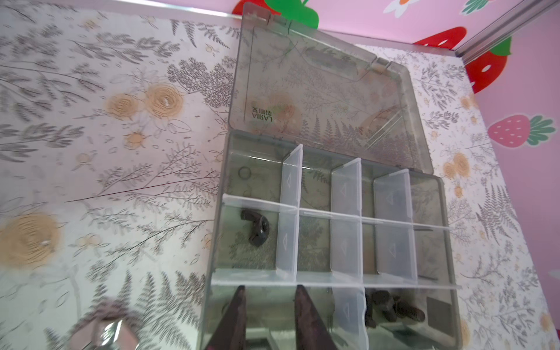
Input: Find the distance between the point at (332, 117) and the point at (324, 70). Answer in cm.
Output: About 7.6 centimetres.
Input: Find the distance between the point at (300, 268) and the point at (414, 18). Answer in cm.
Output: About 47.3 centimetres.
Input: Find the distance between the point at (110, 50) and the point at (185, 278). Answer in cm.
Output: About 25.4 centimetres.
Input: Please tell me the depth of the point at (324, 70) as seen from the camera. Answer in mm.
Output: Depth: 312 millimetres.
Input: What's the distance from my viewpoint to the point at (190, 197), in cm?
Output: 21.9 centimetres.
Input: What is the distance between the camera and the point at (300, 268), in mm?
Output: 238 millimetres, roughly.
